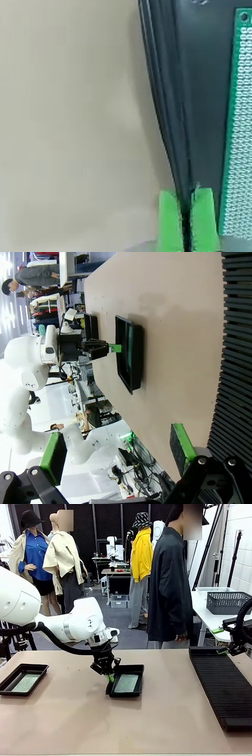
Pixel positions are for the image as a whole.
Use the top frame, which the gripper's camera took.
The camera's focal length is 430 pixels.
Operator: How far is the point at (81, 118) from where the picture was taken? (in mm) Digits only.
Robot: 148
Operator: Of the point at (52, 182) and the point at (60, 37), which one is farther from the camera?
Robot: point at (52, 182)
Operator: I'd like to know the distance between the point at (60, 37) and the point at (130, 86). (in mm) Digits only.
Robot: 29
Operator: what is distance of the point at (130, 86) to the camera
(in mm) Digits only.
Robot: 145
